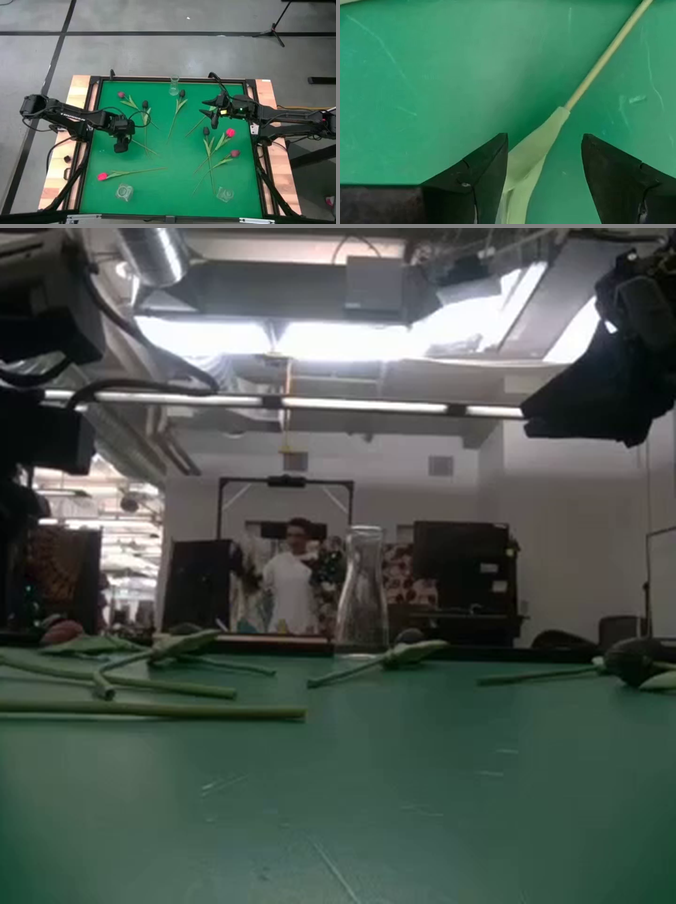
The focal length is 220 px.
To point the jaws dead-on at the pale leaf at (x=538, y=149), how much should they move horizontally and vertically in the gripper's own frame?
That's 0.3 centimetres to the left and 1.5 centimetres down.
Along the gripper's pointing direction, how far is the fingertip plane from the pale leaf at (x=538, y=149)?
1.7 centimetres forward.
